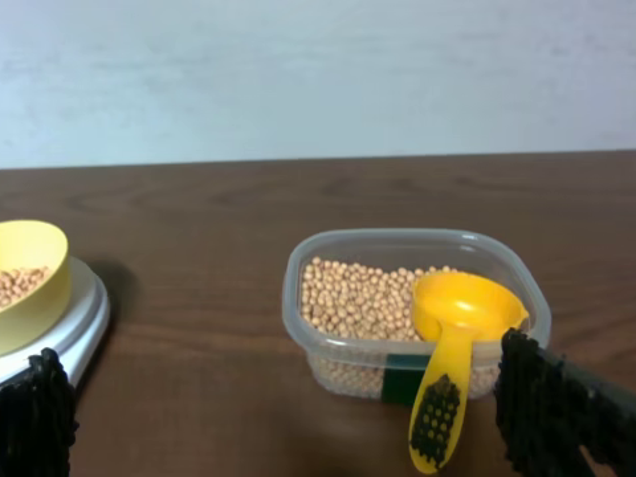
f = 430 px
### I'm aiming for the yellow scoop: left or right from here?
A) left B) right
B

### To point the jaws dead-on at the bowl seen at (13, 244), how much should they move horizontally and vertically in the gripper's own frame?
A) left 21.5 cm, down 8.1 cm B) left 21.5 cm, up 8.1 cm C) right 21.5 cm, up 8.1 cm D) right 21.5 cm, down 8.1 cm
A

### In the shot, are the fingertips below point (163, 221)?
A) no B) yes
B

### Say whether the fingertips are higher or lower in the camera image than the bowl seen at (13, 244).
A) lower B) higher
A

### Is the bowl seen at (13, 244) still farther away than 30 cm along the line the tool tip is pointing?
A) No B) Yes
A

